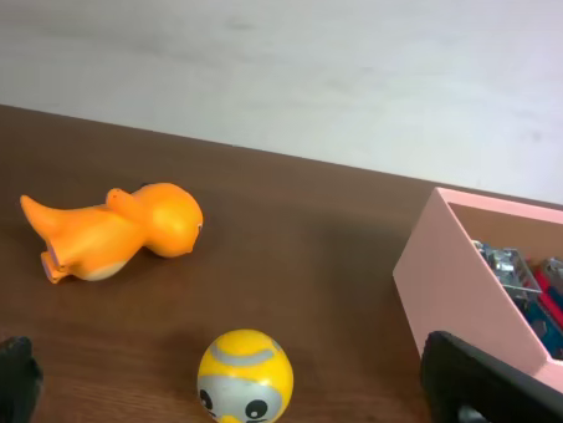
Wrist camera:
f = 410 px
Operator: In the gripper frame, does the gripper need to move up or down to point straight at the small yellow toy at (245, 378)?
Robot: Shift down.
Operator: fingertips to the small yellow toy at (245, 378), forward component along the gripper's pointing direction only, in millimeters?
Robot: About 87 mm along the axis.
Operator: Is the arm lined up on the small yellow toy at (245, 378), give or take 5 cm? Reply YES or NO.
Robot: NO
